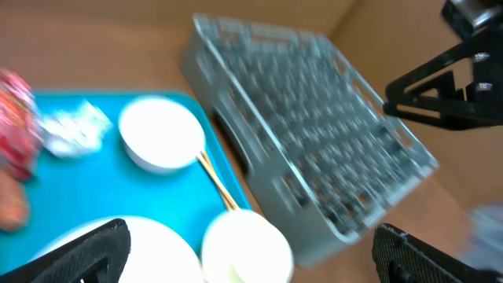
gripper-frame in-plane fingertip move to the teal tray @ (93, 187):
left by 206 mm, down by 125 mm
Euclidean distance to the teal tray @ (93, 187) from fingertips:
311 mm
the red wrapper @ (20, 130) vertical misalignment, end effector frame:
down by 49 mm
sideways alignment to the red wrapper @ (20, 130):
left by 278 mm
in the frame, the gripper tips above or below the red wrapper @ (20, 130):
below
